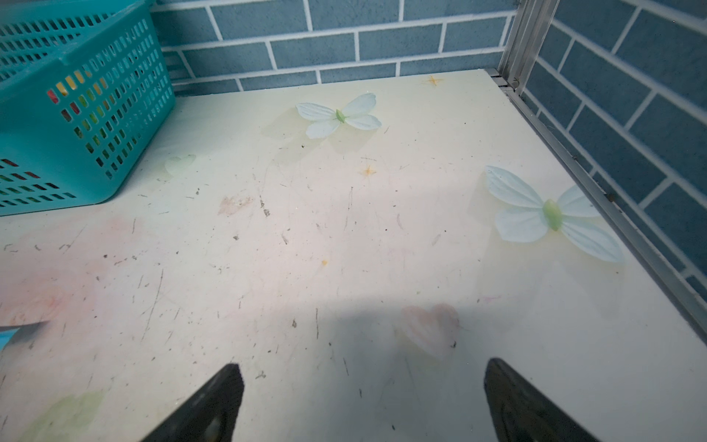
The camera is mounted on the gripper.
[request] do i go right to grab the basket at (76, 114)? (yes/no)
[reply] No
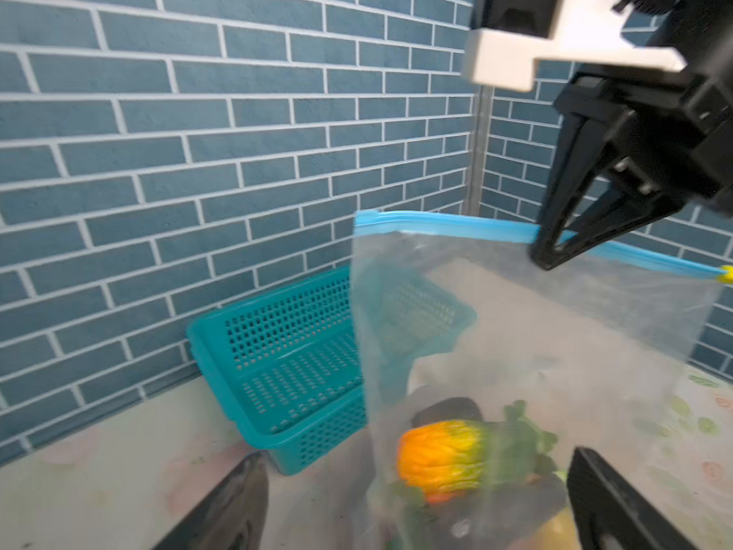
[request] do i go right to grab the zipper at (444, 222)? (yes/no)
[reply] Yes
